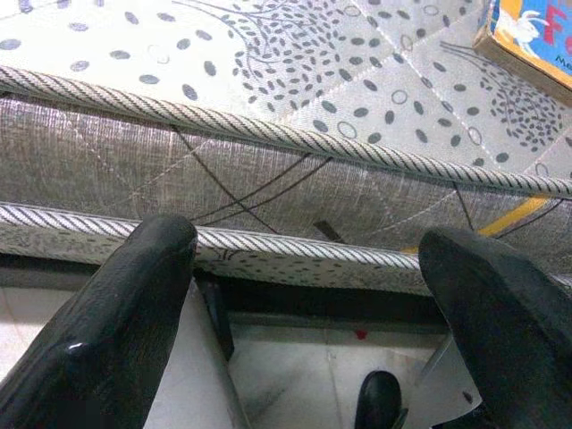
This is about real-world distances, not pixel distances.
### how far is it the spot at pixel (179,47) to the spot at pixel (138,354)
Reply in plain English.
Approximately 15.8 cm.

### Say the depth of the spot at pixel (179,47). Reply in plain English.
It's roughly 17.8 cm from the lens.

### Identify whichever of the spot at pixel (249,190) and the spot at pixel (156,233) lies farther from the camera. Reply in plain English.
Probably the spot at pixel (249,190).

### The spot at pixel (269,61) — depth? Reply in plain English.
About 19.0 cm from the camera.

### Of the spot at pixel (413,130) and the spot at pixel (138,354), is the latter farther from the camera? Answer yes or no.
no

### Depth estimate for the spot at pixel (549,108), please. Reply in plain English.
Somewhere near 24.2 cm.

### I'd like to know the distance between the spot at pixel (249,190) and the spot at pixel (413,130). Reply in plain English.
That's roughly 9.8 cm.

